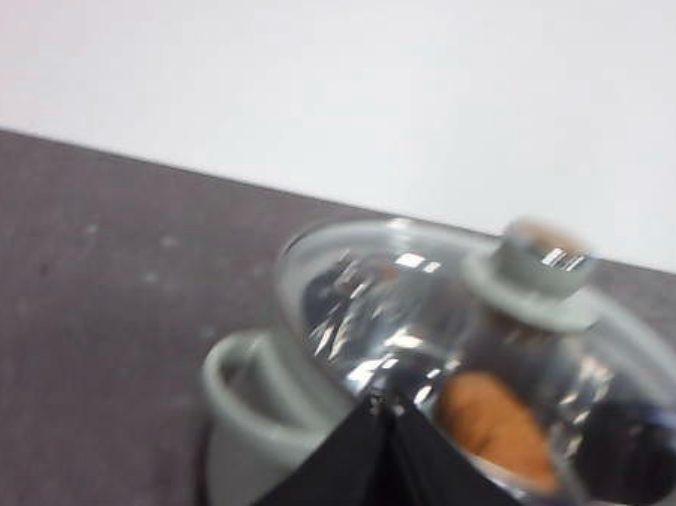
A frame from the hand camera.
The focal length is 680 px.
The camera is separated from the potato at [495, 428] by 0.325 m.
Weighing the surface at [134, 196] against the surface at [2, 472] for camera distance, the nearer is the surface at [2, 472].
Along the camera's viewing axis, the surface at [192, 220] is 0.694 m out.
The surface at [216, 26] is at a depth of 0.763 m.
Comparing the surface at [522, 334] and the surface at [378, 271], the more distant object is the surface at [378, 271].
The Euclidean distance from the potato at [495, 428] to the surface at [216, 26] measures 0.588 m.
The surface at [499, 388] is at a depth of 0.360 m.
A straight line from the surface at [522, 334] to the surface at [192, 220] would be 0.437 m long.
